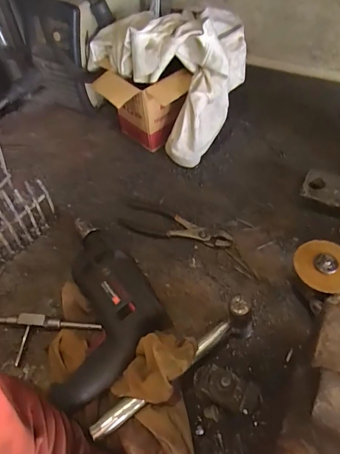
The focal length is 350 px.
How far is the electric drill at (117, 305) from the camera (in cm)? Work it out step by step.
Edges: (99, 229), (68, 411)
Real span across the view ≈ 26.6 cm
Apparent span = √((99 − 68)² + (411 − 229)²) = 185 px
Depth = focal length × real span / apparent span = 350 × 26.6 / 185 = 50.3 cm
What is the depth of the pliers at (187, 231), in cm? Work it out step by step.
Edges: (128, 206), (232, 239)
Real span across the view ≈ 19.4 cm
Apparent span = √((232 − 128)² + (239 − 206)²) = 109 px
Depth = focal length × real span / apparent span = 350 × 19.4 / 109 = 62.3 cm
